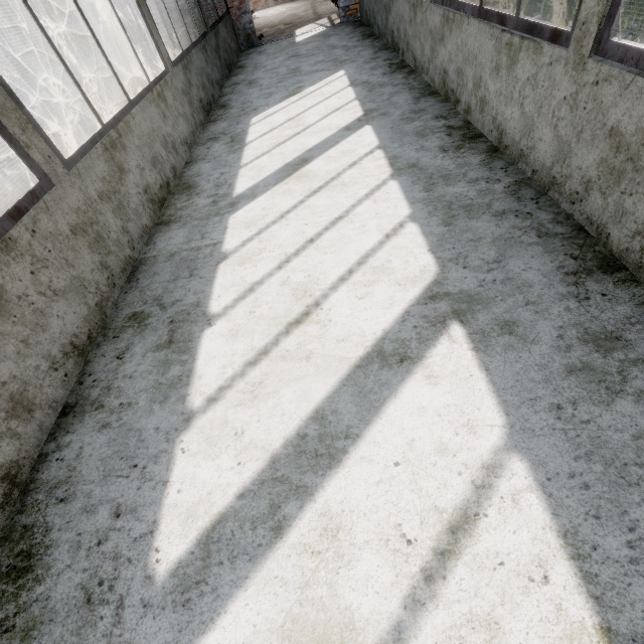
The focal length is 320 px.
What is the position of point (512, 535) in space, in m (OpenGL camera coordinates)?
(0.70, -0.78, -1.18)

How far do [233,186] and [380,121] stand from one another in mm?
1983

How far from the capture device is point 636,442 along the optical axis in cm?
129

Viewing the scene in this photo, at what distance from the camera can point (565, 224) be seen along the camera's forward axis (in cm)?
217

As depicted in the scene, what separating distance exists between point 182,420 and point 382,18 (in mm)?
8288

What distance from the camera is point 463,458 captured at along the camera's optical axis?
4.50 feet

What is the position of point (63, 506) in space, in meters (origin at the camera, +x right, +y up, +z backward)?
(-1.26, -0.90, -1.57)

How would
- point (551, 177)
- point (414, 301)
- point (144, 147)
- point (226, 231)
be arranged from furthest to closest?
point (144, 147), point (226, 231), point (551, 177), point (414, 301)

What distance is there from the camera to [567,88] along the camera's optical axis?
205 centimetres

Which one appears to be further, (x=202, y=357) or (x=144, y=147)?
(x=144, y=147)

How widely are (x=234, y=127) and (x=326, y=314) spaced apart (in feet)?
13.9

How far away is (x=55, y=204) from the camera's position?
2.18 m

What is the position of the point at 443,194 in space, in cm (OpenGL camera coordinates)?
(100, 105, -267)

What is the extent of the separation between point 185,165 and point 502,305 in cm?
417

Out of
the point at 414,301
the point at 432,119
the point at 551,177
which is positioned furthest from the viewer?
the point at 432,119

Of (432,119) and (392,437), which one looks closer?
(392,437)

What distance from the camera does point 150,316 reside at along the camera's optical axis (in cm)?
237

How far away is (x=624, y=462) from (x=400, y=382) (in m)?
0.90

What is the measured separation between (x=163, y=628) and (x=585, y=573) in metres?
1.51

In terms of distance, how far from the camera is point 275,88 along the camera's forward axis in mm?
5883

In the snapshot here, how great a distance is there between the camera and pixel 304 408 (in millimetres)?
1664

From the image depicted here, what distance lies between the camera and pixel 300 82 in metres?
5.82

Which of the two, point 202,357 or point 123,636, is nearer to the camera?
point 123,636
